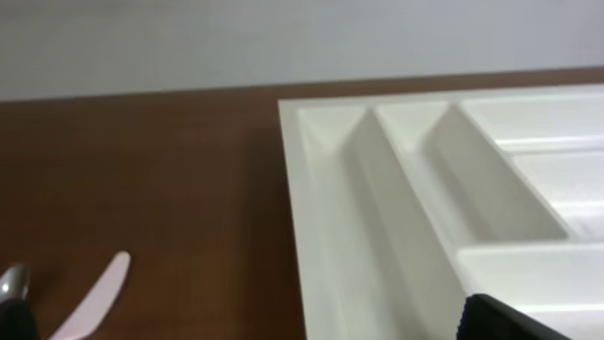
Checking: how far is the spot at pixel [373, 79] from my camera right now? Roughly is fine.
0.64 m
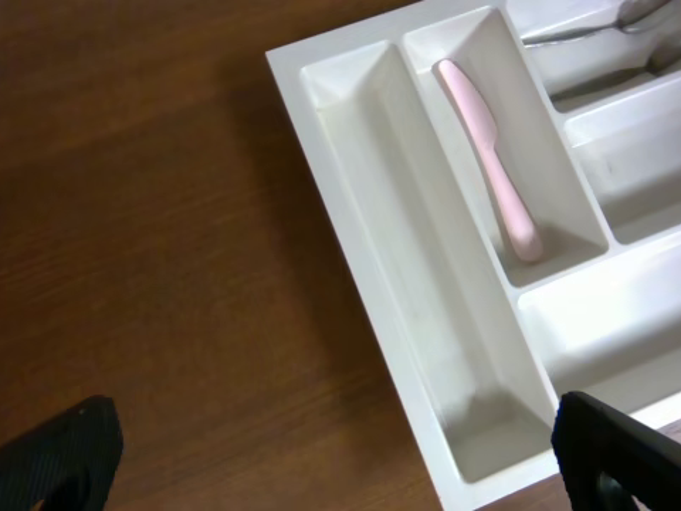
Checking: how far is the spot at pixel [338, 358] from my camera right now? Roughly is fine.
0.34 m
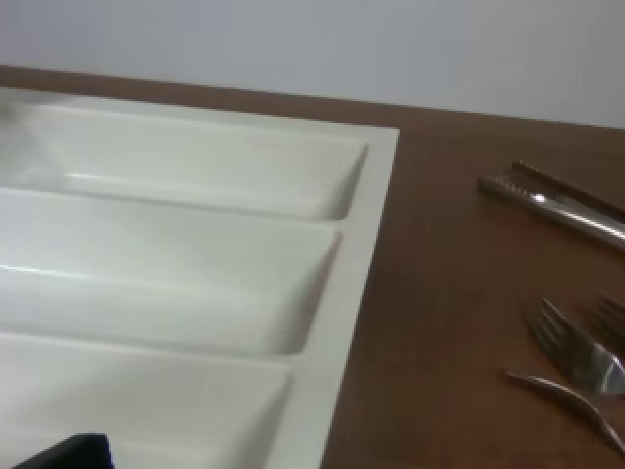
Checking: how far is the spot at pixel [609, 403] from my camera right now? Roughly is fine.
0.30 m
